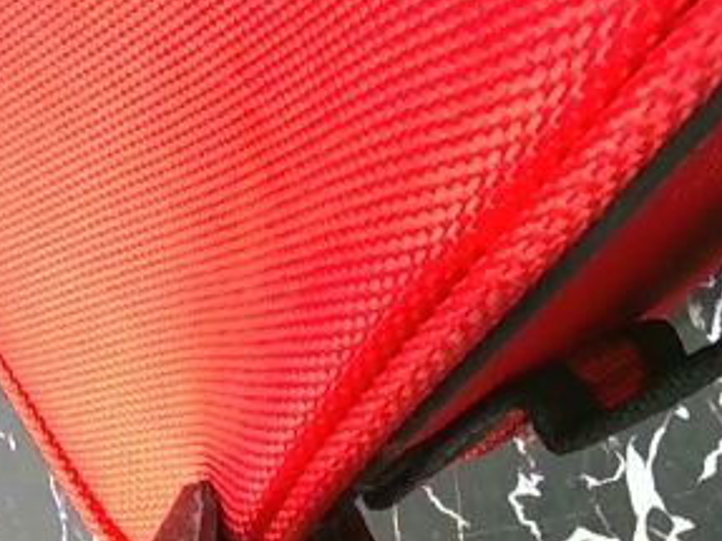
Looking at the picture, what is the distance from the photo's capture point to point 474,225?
93 millimetres

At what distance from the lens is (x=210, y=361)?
11.9cm

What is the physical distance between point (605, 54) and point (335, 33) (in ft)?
0.092

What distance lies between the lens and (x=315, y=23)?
0.101 meters

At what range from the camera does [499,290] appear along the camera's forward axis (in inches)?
3.63

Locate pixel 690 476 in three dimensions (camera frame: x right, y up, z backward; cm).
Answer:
(6.8, -4.3, -20.4)

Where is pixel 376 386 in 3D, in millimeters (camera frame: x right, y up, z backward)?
(1, -12, -100)

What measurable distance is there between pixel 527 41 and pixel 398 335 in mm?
29

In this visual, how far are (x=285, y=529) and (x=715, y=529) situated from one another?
0.125 meters

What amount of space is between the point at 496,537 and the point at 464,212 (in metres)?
0.170

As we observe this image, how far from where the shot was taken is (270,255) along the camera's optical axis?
109 mm

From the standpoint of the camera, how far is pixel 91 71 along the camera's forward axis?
0.394 ft

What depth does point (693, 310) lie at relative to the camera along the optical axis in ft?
0.635

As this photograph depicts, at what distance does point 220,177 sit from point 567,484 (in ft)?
0.467

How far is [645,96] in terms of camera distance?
0.268ft

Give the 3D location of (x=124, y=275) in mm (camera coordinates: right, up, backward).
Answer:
(-30, -1, -127)

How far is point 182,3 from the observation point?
11.0 cm

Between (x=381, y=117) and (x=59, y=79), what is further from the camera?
(x=59, y=79)

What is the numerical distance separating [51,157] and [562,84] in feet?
0.231

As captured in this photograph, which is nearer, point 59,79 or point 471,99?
point 471,99
